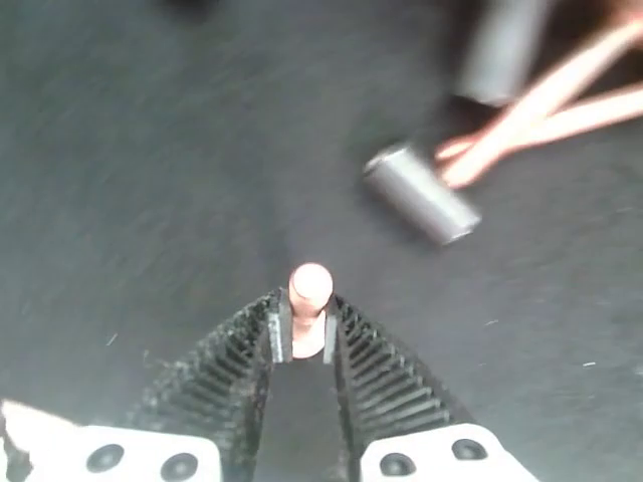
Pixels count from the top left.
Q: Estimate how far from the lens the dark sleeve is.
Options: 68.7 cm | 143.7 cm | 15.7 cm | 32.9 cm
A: 15.7 cm
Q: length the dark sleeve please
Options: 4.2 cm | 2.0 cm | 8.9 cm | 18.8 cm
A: 4.2 cm
